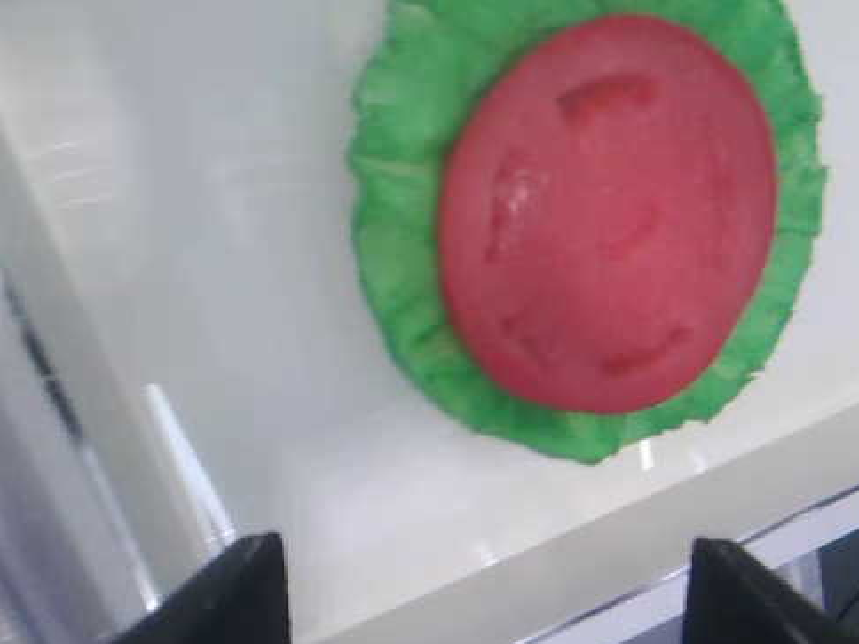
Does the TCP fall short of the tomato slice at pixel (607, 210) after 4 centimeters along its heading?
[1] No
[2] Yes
2
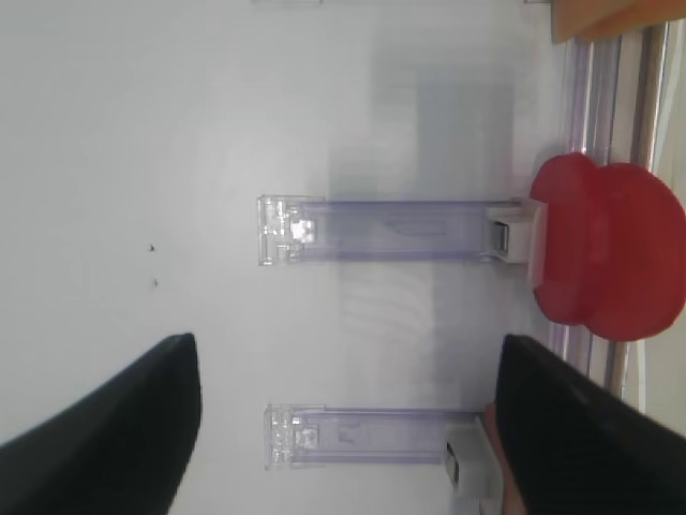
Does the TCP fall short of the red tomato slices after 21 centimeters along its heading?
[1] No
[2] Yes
1
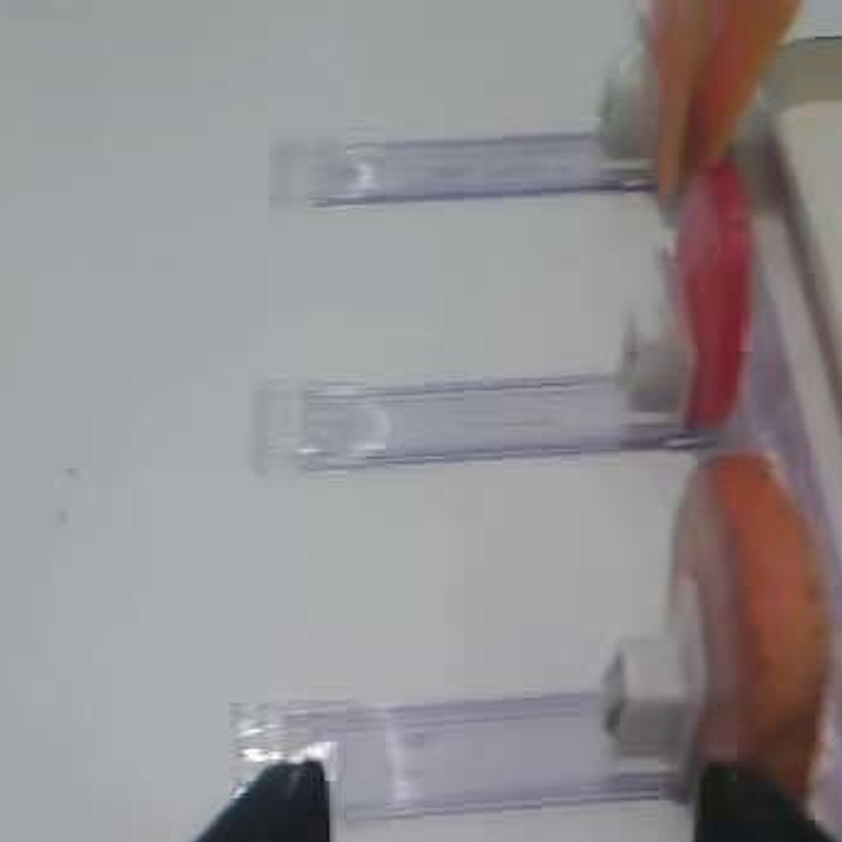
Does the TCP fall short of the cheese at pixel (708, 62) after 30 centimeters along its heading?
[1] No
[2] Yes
2
